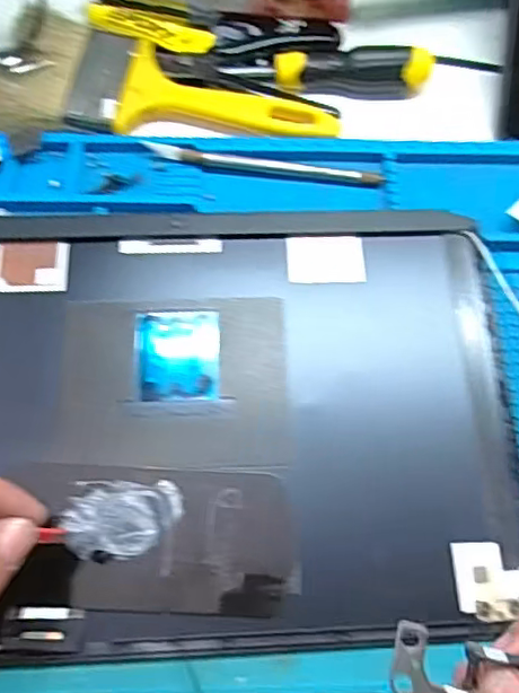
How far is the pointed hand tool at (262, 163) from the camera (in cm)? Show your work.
Edge pixels: (147, 148), (384, 182)
Actual size across the view ≈ 15.5 cm
Size in the image = √((384 − 147)² + (182 − 148)²) = 239 px
Focal length ≈ 650 px
Distance = focal length × actual size ÷ size in the image = 650 × 15.5 ÷ 239 = 42.2 cm
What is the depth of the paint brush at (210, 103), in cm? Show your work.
Edge pixels: (76, 76), (339, 134)
Actual size across the view ≈ 17.7 cm
Size in the image = √((339 − 76)² + (134 − 76)²) = 269 px
Distance = focal length × actual size ÷ size in the image = 650 × 17.7 ÷ 269 = 42.8 cm
